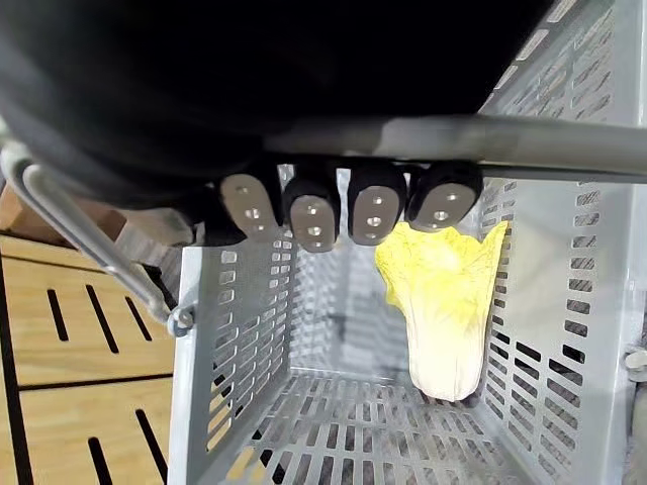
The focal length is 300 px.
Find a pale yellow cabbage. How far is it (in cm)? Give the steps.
Location: (443, 310)
Endpoints: (386, 294), (487, 313)
Apparent size = sqrt((487 - 386)^2 + (313 - 294)^2) = 103 px
Physical size: about 9.4 cm
Distance from the camera = focal length * physical size / apparent size = 300 * 9.4 / 103 = 27.4 cm
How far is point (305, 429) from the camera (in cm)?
25.6
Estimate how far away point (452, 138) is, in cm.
6.3
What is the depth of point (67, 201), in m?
0.08
